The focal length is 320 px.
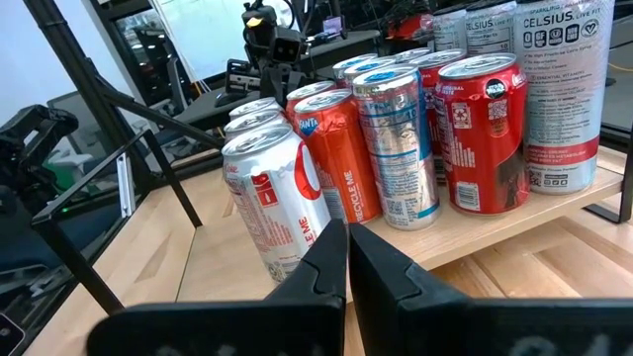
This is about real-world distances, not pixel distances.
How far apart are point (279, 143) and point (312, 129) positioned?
0.057 meters

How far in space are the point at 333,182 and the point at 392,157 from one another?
0.190ft

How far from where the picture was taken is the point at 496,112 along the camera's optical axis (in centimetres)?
22.4

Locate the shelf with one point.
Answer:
[514, 222]

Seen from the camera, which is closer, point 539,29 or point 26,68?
point 539,29

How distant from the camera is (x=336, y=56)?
1129 millimetres

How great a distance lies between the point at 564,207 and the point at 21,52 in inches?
148.48

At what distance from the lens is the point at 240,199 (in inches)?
8.93

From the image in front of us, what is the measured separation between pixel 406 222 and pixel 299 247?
0.105m

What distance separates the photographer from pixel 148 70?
11.325 ft

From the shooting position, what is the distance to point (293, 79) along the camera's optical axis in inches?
20.67

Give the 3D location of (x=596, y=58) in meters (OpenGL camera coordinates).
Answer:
(0.188, 0.082, -0.218)

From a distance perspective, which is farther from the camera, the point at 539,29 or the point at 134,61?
the point at 134,61

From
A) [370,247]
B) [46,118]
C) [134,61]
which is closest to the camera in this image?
[370,247]

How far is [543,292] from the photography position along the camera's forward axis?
0.812 ft

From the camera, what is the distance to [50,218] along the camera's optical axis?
18.3 centimetres

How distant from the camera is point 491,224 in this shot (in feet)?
0.863

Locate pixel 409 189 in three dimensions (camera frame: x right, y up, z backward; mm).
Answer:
(73, -9, -268)
